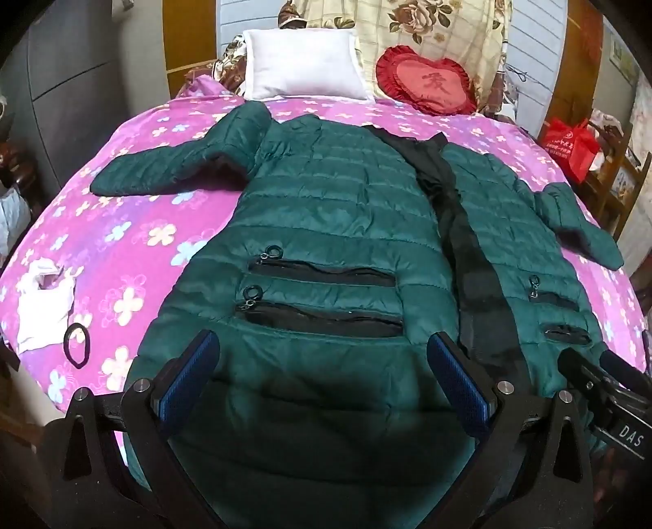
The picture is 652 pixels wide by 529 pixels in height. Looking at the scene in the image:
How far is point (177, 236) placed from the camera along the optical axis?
247 millimetres

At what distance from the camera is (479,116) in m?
0.768

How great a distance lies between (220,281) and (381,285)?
0.386ft

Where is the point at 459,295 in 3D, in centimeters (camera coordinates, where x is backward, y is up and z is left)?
(-16.9, -2.2, -10.3)

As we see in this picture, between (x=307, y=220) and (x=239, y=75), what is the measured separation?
2.851ft

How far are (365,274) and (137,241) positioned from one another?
260 millimetres

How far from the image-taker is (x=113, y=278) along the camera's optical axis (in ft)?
0.665

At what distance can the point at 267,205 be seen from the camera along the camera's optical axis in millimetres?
237

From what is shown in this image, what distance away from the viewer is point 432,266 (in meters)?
0.190

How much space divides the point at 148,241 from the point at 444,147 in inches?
19.45

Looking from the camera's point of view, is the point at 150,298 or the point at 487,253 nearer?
the point at 150,298

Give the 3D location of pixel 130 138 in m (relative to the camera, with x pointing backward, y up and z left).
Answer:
(-0.445, 0.333, 0.501)

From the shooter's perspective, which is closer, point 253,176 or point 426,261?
point 426,261

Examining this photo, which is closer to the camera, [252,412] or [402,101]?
[252,412]

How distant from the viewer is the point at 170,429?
57 mm

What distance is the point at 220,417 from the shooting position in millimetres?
112

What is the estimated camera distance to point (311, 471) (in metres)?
0.098
